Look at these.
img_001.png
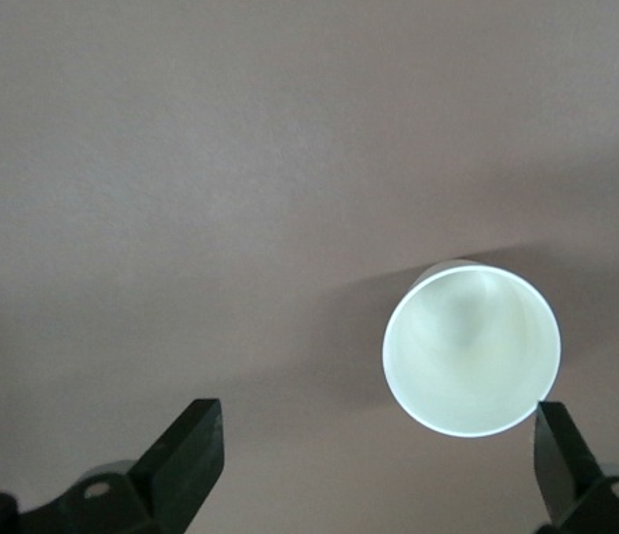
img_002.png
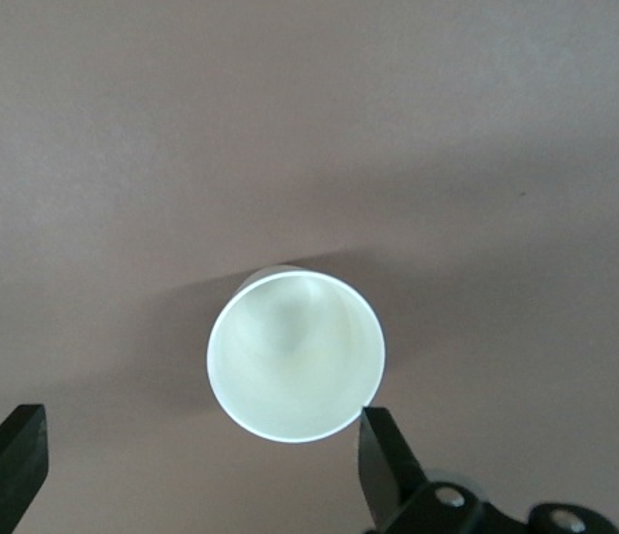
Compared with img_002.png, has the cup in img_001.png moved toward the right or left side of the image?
right
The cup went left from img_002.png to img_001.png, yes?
no
